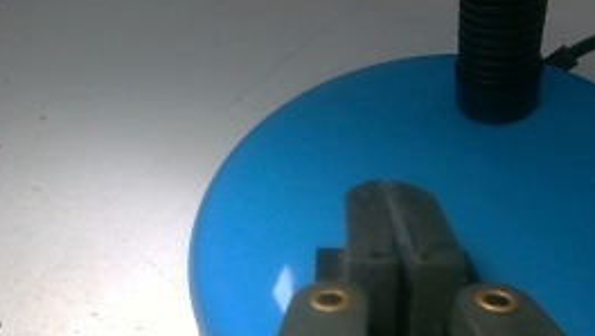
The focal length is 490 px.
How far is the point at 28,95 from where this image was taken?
27.1cm

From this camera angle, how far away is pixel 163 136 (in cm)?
21.9

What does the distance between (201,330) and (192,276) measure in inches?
0.59

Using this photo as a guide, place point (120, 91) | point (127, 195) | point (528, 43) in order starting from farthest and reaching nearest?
point (120, 91) → point (127, 195) → point (528, 43)

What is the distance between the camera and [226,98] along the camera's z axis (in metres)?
0.230

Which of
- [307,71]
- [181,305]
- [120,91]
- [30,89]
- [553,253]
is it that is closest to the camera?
[553,253]

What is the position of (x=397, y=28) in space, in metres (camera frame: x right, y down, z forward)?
(0.050, -0.068, 0.242)

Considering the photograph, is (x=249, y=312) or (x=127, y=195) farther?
(x=127, y=195)

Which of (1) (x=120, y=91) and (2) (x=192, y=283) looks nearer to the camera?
(2) (x=192, y=283)

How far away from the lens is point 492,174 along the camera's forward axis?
0.412ft

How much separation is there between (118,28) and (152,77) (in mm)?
73

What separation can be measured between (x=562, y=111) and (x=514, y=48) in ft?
0.091

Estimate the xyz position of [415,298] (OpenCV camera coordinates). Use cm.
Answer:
(1.8, 1.9, 7.0)

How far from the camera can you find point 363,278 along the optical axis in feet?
0.238

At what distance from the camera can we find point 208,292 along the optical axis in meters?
0.125

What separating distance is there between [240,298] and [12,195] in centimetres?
14.0

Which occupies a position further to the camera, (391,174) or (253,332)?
(391,174)

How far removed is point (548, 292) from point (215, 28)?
234mm

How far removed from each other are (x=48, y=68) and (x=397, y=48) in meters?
0.193

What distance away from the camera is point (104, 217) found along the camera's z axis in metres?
0.189

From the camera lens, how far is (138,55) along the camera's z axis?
0.280 metres

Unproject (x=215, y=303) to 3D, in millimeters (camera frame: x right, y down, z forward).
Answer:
(-20, 34, 122)

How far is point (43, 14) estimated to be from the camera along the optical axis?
349 mm
